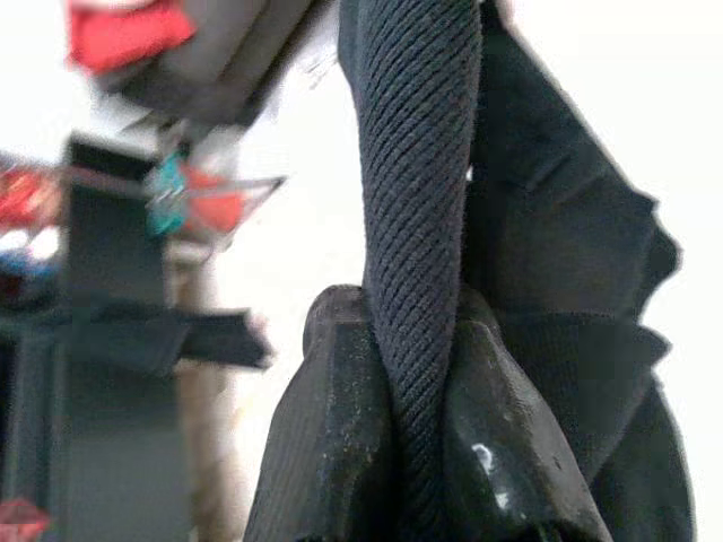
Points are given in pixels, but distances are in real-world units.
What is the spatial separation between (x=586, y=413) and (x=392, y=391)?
0.06 metres

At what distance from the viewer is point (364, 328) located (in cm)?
6.5

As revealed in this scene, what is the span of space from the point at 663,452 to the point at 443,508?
0.08m

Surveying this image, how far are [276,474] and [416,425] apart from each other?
0.02m

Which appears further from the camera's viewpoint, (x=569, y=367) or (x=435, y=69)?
(x=569, y=367)

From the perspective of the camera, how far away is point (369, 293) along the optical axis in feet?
0.21

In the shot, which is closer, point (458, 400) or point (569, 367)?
point (458, 400)

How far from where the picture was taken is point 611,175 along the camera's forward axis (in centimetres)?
13.1

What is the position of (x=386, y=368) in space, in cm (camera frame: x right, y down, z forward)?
(0.3, 1.3, 6.2)

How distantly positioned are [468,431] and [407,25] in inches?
2.00

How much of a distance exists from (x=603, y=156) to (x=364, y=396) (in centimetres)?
10.8

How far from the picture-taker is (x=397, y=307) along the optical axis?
62 mm

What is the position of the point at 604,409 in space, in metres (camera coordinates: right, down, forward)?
(0.051, 0.029, 0.097)

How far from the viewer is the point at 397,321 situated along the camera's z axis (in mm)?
62

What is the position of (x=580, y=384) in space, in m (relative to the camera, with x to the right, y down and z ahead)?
(0.046, 0.024, 0.097)

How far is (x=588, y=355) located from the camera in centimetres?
10.1

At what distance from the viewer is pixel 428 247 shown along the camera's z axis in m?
0.06

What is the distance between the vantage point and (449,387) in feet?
0.19

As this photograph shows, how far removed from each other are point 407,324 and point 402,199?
17 mm

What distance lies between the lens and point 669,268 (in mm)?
170

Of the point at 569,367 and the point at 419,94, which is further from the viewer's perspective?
the point at 569,367
